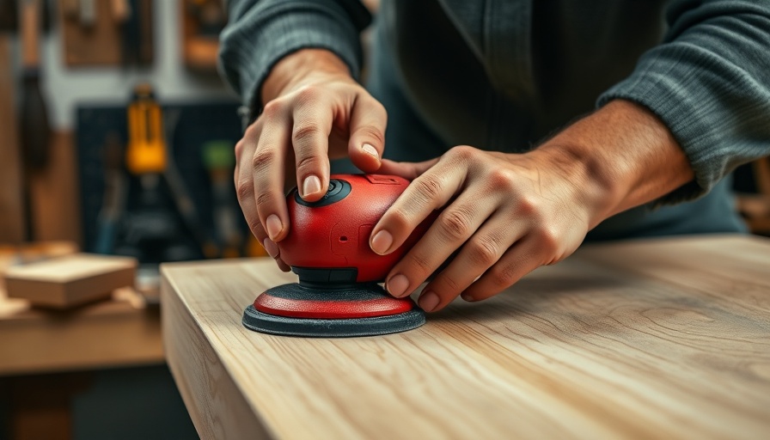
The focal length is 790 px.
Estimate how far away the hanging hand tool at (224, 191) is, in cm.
239.5
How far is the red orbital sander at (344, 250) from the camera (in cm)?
70.0
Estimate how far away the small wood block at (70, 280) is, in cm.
130.6
